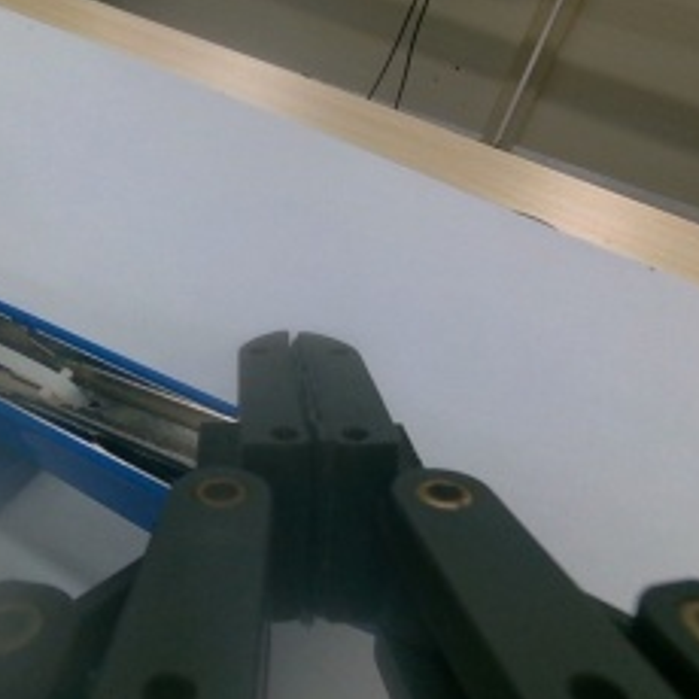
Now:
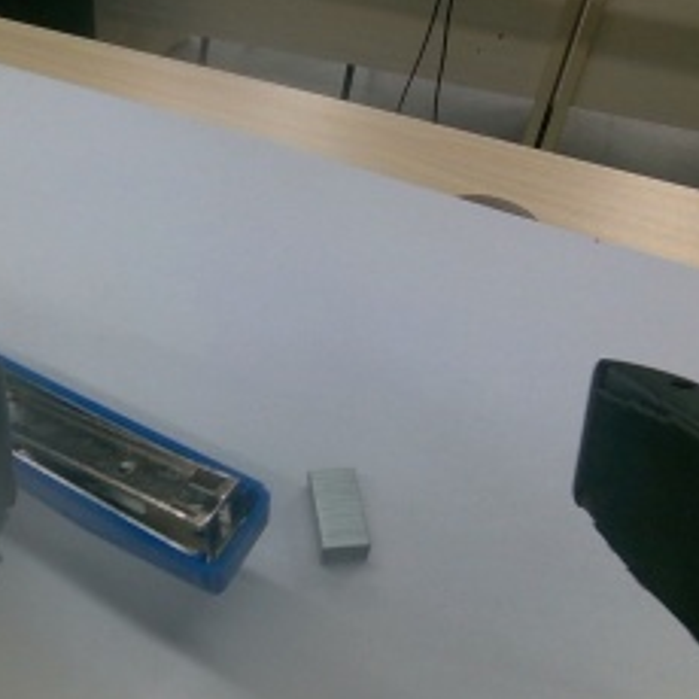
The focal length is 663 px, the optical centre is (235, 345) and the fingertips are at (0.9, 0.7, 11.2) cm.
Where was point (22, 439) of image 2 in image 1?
[101, 427]
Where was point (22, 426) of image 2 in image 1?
[94, 413]
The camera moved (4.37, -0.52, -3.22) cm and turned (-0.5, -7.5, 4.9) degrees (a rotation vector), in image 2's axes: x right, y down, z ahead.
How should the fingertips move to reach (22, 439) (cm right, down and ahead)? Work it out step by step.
Same point in image 1: (101, 427)
Lens distortion: small
Corrected for the turn = (101, 427) rotated by (0.5, 7.5, -4.9) degrees = (197, 427)
Disparity in x = 197 − 22 = 175 px
Pixels from centre = 197 − 235 = -38 px
Depth = (focal length × move right − pixels from centre × move ahead) ÷ disparity = (663 × 4.37 − (-38) × (-3.22)) ÷ 175 = (2897.31 − 122.36) ÷ 175 = 2774.95 ÷ 175 = 15.9 cm
Right of the camera = (x − centre x) × depth ÷ focal length = (22 − 235) × 15.9 ÷ 663 = -5.1 cm
Down from the camera = (y − centre y) × depth ÷ focal length = (439 − 345) × 15.9 ÷ 663 = 2.3 cm
From the fingertips = (right, down, depth) − fingertips = (-5.1, 2.3, 15.9) − (0.9, 0.7, 11.2) = (-6.0, 1.6, 4.7) cm
Would closing now pinch that exact spot? no
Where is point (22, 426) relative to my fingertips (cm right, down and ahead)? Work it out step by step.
Same point in image 1: (94, 413)
Lens distortion: small
Corrected for the turn = (94, 413) rotated by (0.5, 7.5, -4.9) degrees = (189, 414)
Disparity in x = 189 − 22 = 167 px
Pixels from centre = 189 − 235 = -46 px
Depth = (focal length × move right − pixels from centre × move ahead) ÷ disparity = (663 × 4.37 − (-46) × (-3.22)) ÷ 167 = (2897.31 − 148.12) ÷ 167 = 2749.19 ÷ 167 = 16.5 cm
Right of the camera = (x − centre x) × depth ÷ focal length = (22 − 235) × 16.5 ÷ 663 = -5.3 cm
Down from the camera = (y − centre y) × depth ÷ focal length = (426 − 345) × 16.5 ÷ 663 = 2.0 cm
From the fingertips = (right, down, depth) − fingertips = (-5.3, 2.0, 16.5) − (0.9, 0.7, 11.2) = (-6.2, 1.3, 5.3) cm
Would closing now pinch that exact spot? no
